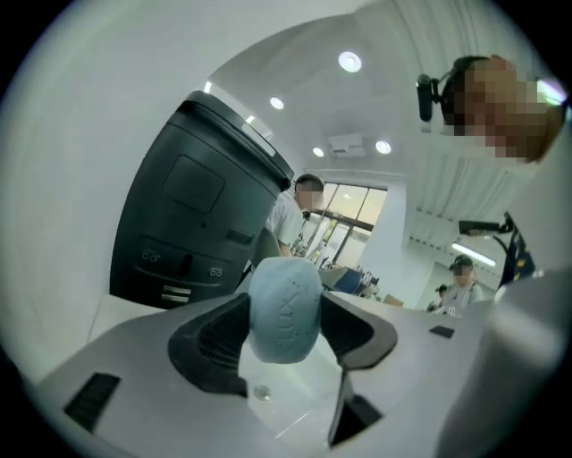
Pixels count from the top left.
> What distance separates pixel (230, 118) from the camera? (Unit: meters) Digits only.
0.278
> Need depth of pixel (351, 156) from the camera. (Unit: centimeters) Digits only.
435.1
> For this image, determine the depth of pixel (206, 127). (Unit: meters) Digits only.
0.286
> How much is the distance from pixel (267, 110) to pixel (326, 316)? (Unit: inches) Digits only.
230.5
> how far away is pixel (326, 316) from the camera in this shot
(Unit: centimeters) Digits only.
8.2
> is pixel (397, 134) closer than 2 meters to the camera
no
